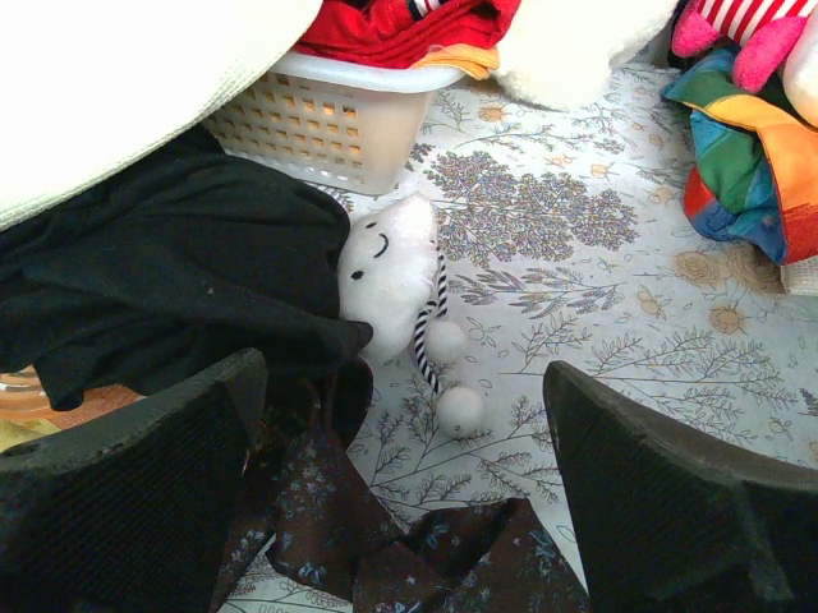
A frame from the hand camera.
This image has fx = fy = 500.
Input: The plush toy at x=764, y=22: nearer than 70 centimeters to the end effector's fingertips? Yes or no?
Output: Yes
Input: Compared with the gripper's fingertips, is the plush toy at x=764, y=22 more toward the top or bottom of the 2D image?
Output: Top
